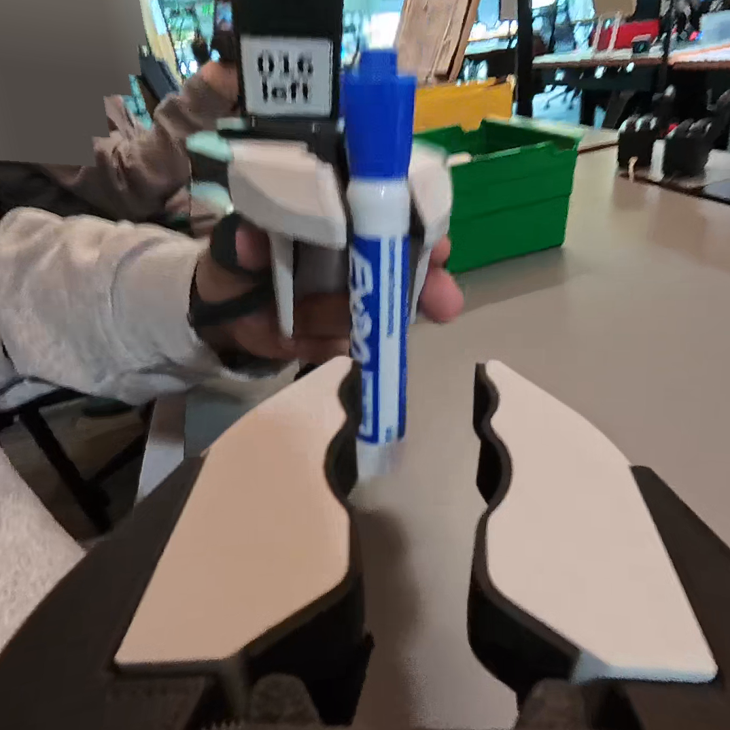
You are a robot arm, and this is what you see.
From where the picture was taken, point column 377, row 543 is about 10in away.
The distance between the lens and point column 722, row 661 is 2in.
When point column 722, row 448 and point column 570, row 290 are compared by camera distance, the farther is point column 570, row 290.
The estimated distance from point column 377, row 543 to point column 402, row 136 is 7in.
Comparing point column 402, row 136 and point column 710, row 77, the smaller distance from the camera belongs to point column 402, row 136.
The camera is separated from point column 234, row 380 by 17in.
